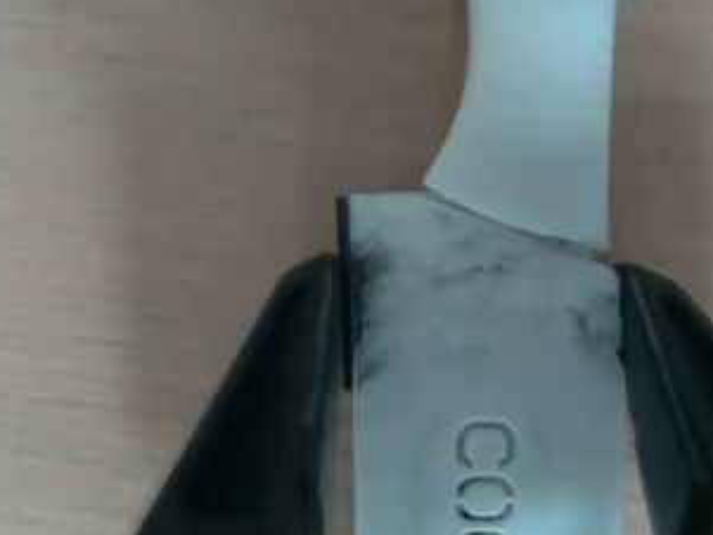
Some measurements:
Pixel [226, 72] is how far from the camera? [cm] around 15.4 cm
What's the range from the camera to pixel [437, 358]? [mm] around 122 mm
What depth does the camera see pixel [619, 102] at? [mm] around 148 mm
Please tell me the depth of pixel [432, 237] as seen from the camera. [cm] around 12.5 cm
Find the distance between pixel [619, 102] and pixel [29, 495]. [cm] around 13.7 cm
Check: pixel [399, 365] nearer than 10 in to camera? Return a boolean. true
